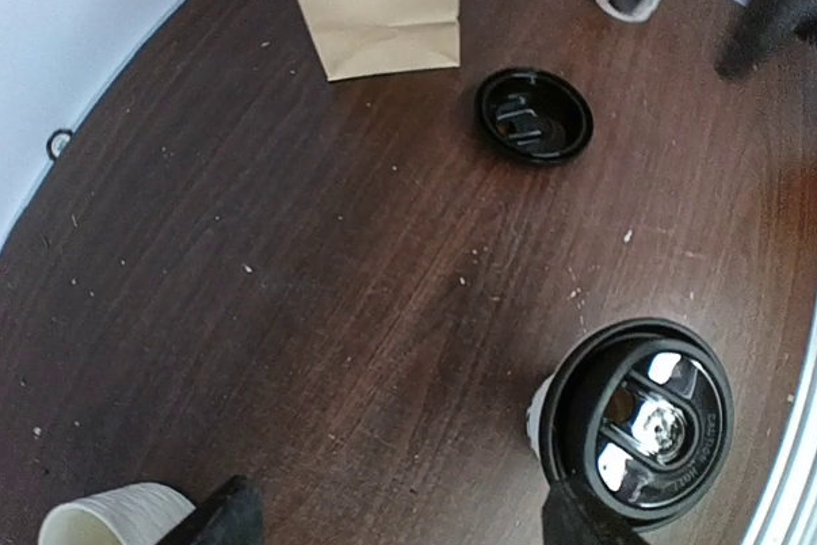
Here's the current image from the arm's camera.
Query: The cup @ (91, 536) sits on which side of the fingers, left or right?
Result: Left
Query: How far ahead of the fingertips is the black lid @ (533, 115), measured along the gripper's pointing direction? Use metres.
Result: 0.283 metres
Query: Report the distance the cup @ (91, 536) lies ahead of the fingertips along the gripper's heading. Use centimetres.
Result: 6.1 centimetres
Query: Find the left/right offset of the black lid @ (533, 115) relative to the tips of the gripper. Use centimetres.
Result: 9.8 centimetres to the right
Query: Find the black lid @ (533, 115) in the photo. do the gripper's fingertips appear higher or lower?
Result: Lower
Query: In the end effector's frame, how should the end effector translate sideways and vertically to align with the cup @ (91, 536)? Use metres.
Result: 0.207 metres to the left / 0.165 metres down
